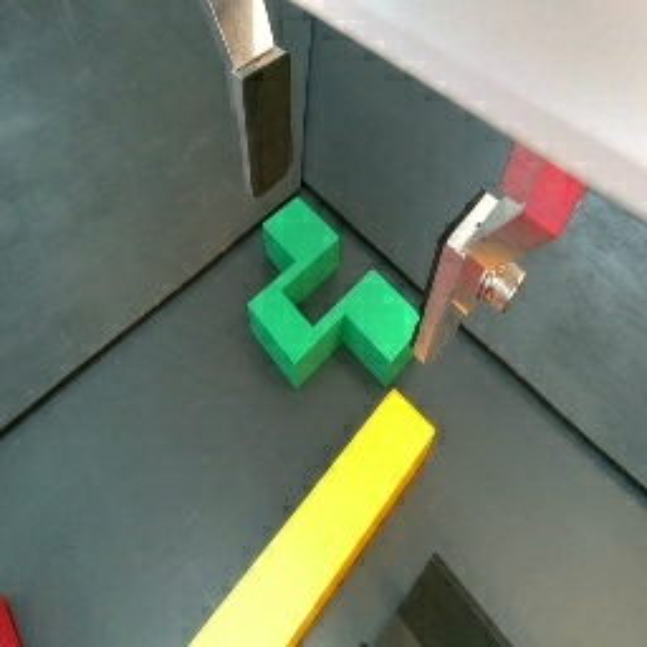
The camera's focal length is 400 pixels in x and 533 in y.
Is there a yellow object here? Yes, there is a long yellow bar.
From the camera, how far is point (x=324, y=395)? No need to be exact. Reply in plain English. I'd say 13 inches.
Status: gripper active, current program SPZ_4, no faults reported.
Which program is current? SPZ_4
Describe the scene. A camera looks down into the corner of a dark grey bin, where a green angular block rests on the floor. A long yellow bar lies near it, and metal gripper parts reach in from above. Bits of red show at the left edge and on the right.
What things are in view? A green angular block, a long yellow bar, metal gripper parts, a pale surface at the top, some red pieces and dark grey walls and floor are in view.
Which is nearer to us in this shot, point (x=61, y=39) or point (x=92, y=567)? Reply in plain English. That's point (x=92, y=567).
